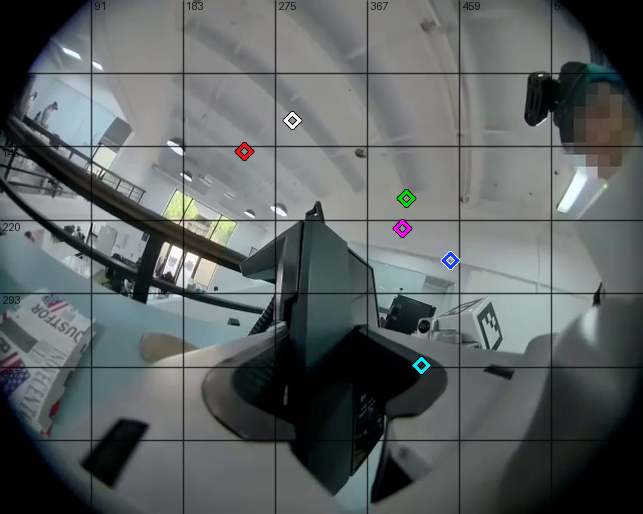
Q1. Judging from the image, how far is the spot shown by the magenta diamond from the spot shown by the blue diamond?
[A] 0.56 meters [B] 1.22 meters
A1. B

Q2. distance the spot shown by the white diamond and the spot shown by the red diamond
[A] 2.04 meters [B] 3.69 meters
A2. A

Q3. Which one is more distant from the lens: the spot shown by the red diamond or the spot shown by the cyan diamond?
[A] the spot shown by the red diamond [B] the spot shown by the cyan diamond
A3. A

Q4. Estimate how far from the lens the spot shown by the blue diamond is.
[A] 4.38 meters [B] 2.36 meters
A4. B

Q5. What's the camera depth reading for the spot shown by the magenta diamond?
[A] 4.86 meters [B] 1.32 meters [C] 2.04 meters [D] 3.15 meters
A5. D

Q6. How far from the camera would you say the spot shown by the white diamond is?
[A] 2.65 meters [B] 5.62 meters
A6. A

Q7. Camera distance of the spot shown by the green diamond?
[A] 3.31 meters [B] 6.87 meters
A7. A

